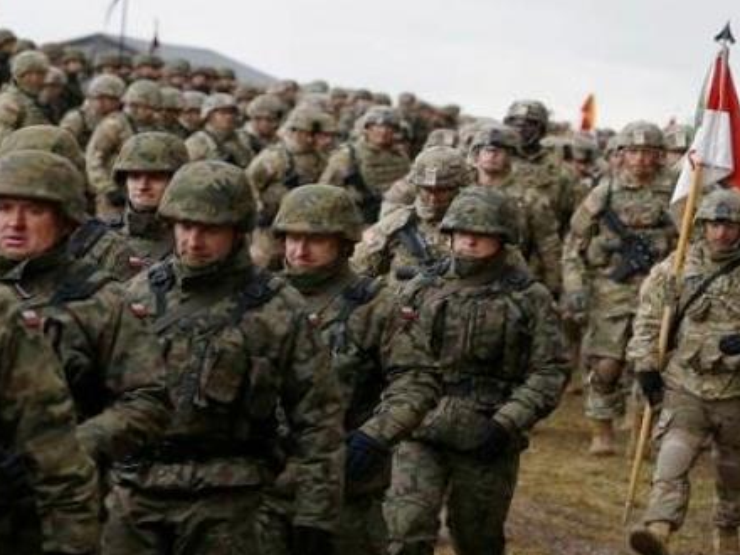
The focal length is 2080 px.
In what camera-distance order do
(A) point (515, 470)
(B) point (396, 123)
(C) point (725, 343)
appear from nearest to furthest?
(A) point (515, 470)
(C) point (725, 343)
(B) point (396, 123)

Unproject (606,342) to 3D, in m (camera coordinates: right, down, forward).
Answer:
(1.77, 0.49, 15.52)

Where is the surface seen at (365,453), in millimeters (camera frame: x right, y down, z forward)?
(-17, 704, 8322)

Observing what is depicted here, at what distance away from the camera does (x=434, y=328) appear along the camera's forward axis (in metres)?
9.62

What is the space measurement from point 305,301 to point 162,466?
113 cm

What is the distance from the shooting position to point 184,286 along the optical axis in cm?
744

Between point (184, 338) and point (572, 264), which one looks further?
point (572, 264)

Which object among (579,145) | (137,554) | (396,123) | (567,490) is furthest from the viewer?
(579,145)

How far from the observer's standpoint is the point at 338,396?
24.4 ft

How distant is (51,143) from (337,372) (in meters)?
1.91

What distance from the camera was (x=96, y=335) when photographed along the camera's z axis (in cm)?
678

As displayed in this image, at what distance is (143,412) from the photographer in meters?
6.69

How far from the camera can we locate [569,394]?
1912 cm

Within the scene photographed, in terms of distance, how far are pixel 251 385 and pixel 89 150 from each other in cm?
855

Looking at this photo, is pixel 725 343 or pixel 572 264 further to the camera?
pixel 572 264

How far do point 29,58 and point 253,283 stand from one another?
11.1m

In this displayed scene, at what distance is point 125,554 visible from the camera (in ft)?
23.8

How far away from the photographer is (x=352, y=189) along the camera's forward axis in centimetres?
1685

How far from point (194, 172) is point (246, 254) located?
35 centimetres

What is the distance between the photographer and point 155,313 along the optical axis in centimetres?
742

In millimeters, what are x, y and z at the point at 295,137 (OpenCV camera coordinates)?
(-619, -1161, 17189)

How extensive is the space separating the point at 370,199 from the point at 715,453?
18.9 feet

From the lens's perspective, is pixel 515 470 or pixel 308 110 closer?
pixel 515 470
